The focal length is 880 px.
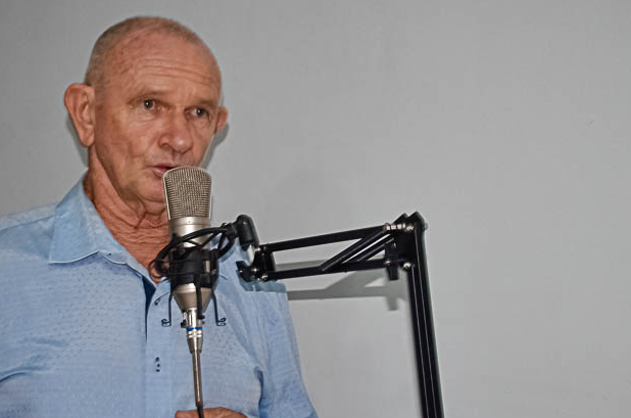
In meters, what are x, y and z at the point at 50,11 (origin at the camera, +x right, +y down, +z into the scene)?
(-0.70, -0.52, 2.32)

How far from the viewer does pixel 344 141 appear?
1801 millimetres

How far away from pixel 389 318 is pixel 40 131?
1116 mm

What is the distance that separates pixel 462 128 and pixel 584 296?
1.24ft

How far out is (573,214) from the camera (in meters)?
1.54

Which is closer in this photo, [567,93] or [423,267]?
[423,267]

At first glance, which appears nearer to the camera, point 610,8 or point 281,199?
point 610,8

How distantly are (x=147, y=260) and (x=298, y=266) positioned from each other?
35 cm

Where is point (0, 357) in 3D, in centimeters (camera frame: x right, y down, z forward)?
(-53, 25, 146)

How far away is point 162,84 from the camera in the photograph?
1585mm

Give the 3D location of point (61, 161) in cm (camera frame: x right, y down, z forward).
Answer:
(-65, -12, 222)

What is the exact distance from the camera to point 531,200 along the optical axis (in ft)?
5.18

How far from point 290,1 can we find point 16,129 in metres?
0.90

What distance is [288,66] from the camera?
189cm

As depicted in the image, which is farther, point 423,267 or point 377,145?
point 377,145

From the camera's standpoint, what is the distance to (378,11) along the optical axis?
70.2 inches

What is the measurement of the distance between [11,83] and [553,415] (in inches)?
65.0

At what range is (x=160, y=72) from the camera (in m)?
1.59

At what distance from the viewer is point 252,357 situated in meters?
1.62

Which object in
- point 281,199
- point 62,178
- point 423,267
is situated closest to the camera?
point 423,267

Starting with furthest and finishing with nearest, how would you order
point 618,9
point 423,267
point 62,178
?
point 62,178 > point 618,9 > point 423,267

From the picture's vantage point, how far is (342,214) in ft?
5.86

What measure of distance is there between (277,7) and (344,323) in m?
0.69
